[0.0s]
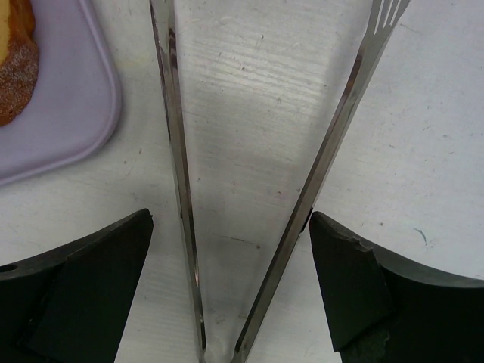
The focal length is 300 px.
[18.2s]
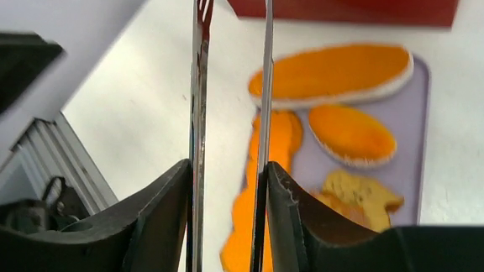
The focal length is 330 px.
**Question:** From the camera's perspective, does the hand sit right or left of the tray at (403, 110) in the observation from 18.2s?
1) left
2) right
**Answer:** 1) left

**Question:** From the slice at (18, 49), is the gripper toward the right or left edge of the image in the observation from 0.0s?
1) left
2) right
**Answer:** 2) right

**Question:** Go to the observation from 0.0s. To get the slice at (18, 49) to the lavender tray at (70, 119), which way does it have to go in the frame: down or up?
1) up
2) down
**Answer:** 2) down

